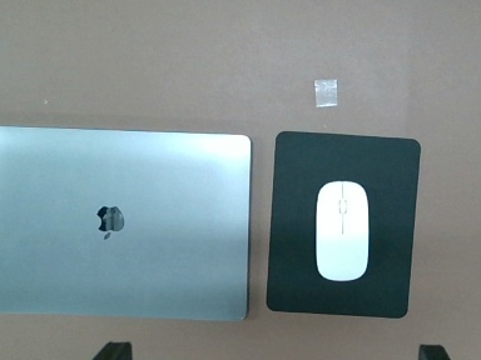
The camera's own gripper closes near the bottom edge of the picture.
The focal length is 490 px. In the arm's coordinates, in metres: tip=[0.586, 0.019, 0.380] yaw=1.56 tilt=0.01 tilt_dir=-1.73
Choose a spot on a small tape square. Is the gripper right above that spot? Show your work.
Small tape square: pixel (327, 91)
Going straight down, the gripper lands at: (300, 199)
Error right in the picture ≈ 0.032 m
Error up in the picture ≈ 0.118 m
Picture right, in the arm's axes = (cos(yaw), sin(yaw)) = (cos(1.56), sin(1.56)) = (0.011, 1.000)
Picture up, in the arm's axes = (-sin(yaw), cos(yaw)) = (-1.000, 0.011)
Move = error right × picture right + error up × picture up = 0.032 × (0.011, 1.000) + 0.118 × (-1.000, 0.011) = (-0.118, 0.033) m
New position = tip + move = (0.586, 0.019) + (-0.118, 0.033) = (0.468, 0.052) m
Distance to move = √((-0.118)² + 0.033²) = 0.123 m
Lined up (within 0.02 m)? 0.123 ≥ 0.02, so no
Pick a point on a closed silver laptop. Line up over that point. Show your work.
Closed silver laptop: pixel (113, 223)
Going straight down, the gripper lands at: (300, 199)
Error right in the picture ≈ -0.207 m
Error up in the picture ≈ -0.021 m
Picture right, in the arm's axes = (cos(yaw), sin(yaw)) = (cos(1.56), sin(1.56)) = (0.011, 1.000)
Picture up, in the arm's axes = (-sin(yaw), cos(yaw)) = (-1.000, 0.011)
Move = error right × picture right + error up × picture up = -0.207 × (0.011, 1.000) + (-0.021) × (-1.000, 0.011) = (0.019, -0.207) m
New position = tip + move = (0.586, 0.019) + (0.019, -0.207) = (0.605, -0.188) m
Distance to move = √(0.019² + (-0.207)²) = 0.208 m
Lined up to begin with (within 0.02 m)? 0.208 ≥ 0.02, so no
